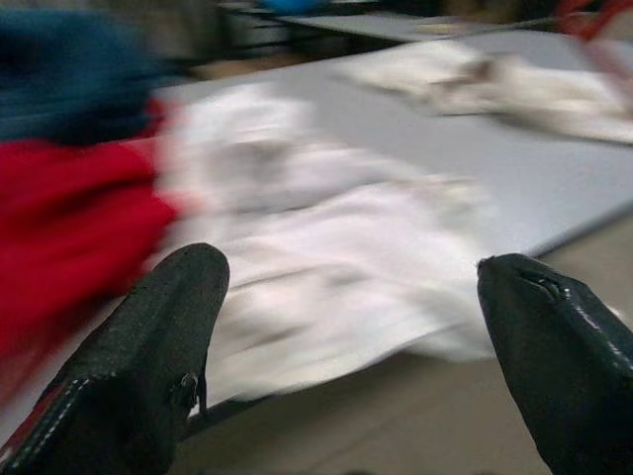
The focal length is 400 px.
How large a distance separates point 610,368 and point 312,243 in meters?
0.243

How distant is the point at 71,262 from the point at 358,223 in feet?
0.617

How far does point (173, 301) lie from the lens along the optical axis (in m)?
0.071

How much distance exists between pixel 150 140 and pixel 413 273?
0.248m

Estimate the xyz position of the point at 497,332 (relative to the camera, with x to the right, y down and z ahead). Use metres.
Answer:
(0.040, 0.021, 0.091)

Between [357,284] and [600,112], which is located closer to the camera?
[357,284]

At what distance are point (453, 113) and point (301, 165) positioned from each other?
0.327m

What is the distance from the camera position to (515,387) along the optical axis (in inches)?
3.24

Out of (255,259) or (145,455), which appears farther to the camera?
(255,259)

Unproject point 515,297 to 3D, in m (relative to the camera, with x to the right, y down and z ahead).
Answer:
(0.040, 0.012, 0.081)

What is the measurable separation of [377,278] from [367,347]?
0.051 metres

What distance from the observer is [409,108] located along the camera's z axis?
0.603 m

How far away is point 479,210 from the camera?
32.6 cm

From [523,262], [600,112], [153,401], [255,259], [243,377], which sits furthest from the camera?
[600,112]

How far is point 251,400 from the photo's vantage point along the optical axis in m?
0.213

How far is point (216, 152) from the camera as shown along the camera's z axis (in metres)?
0.344

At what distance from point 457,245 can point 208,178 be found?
0.207 meters

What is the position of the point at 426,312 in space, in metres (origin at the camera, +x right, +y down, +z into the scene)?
(0.067, 0.044, 0.250)

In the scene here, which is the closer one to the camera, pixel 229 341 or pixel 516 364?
pixel 516 364

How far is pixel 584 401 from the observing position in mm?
63

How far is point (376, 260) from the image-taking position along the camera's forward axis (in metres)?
0.279

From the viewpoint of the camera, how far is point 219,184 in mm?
343

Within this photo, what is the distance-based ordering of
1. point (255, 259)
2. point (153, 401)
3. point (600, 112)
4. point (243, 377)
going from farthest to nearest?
1. point (600, 112)
2. point (255, 259)
3. point (243, 377)
4. point (153, 401)
